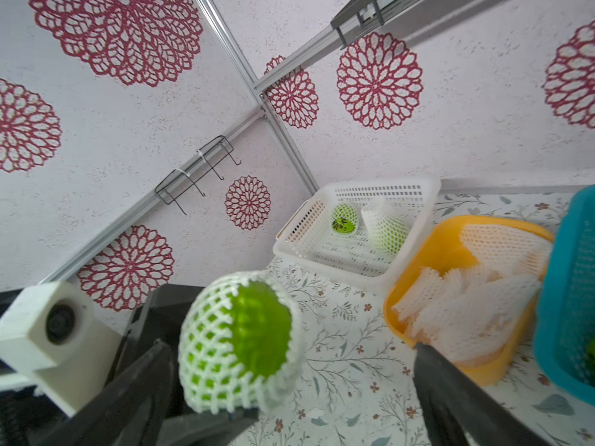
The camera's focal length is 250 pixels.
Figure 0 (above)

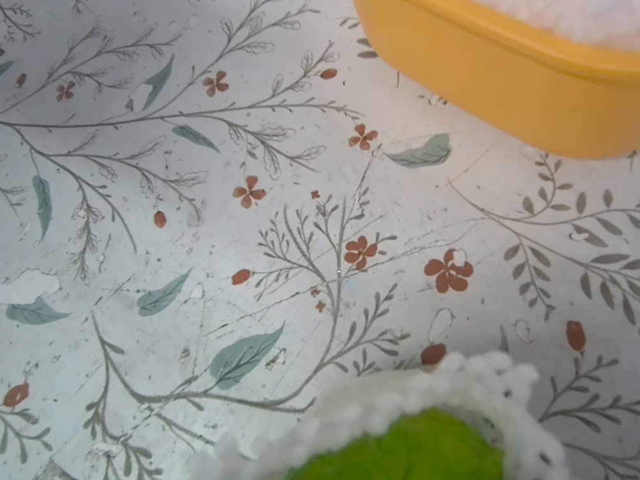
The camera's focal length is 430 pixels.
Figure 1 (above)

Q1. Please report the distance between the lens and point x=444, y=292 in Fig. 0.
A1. 394 mm.

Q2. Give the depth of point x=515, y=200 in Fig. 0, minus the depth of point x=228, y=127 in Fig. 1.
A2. 282 mm.

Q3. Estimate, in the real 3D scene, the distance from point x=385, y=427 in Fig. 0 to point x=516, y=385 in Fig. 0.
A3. 172 mm.

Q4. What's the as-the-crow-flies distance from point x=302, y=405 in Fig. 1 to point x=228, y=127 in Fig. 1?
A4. 124 mm.

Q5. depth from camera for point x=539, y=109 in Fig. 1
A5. 131 mm.

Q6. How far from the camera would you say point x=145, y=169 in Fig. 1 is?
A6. 218 mm.

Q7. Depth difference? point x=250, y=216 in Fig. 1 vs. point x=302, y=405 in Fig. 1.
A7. 33 mm.

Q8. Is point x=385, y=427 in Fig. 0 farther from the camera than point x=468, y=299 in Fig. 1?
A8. Yep.

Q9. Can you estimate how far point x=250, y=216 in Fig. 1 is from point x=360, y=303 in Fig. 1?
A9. 62 mm.

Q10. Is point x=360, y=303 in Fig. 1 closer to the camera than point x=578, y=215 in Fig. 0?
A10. Yep.

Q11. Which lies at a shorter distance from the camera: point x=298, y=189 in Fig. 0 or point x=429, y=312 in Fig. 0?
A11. Point x=429, y=312 in Fig. 0.

